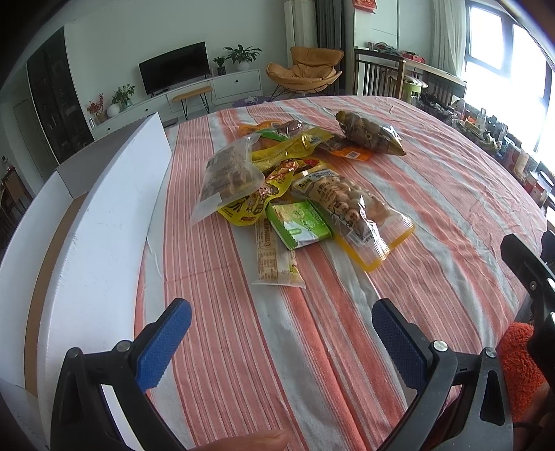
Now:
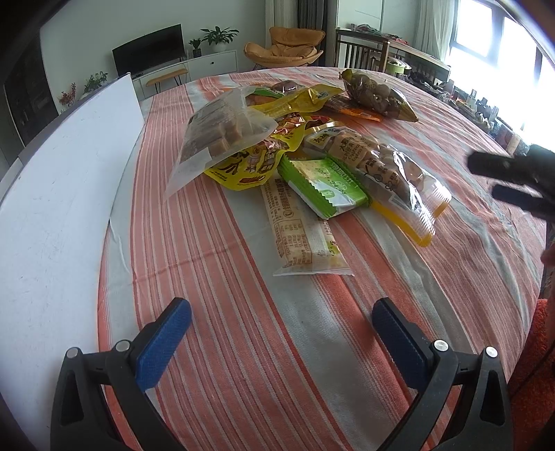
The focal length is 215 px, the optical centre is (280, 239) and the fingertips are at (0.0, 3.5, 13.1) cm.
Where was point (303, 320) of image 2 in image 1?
[269, 314]
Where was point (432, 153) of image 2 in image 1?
[412, 187]
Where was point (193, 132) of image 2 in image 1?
[209, 177]
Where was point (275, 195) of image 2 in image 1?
[261, 231]
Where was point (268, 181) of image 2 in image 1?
[258, 220]
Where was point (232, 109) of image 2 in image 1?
[238, 160]
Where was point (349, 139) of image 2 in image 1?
[325, 184]
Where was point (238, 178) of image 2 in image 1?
[240, 216]
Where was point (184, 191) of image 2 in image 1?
[203, 222]
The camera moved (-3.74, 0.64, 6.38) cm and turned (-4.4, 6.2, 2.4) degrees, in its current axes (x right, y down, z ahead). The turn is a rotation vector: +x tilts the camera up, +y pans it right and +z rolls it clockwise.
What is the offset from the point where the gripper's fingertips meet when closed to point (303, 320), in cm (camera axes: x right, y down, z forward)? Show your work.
Same point in image 1: (269, 314)
Lens distortion: small
With the camera's turn undone = (269, 314) rotated by (4.4, -6.2, -2.4) degrees = (249, 297)
Disparity in x = 249 - 303 = -54 px
Pixels from centre = 249 - 280 = -31 px
Depth = (focal length * move right - pixels from centre * move ahead) / disparity = (215 * (-3.74) - (-31) * 6.38) / (-54) = (-804.1 - (-197.78)) / (-54) = -606.32 / (-54) = 11.2 cm
Right of the camera ≈ 1.3 cm
Down from the camera ≈ 4.5 cm
From the fingertips = (right, down, depth) - fingertips = (1.3, 4.5, 11.2) - (0.0, 3.5, 13.1) = (1.3, 1.0, -1.9) cm
Would closing now pinch that exact spot? yes
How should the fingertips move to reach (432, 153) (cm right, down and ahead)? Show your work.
Same point in image 1: (412, 187)
Lens distortion: too large to triangulate
Estimated depth ≈ 20.8 cm
Right of the camera ≈ 19.5 cm
Down from the camera ≈ -11.0 cm
From the fingertips = (right, down, depth) - fingertips = (19.5, -11.0, 20.8) - (0.0, 3.5, 13.1) = (19.5, -14.5, 7.7) cm
Would closing now pinch that exact spot? no
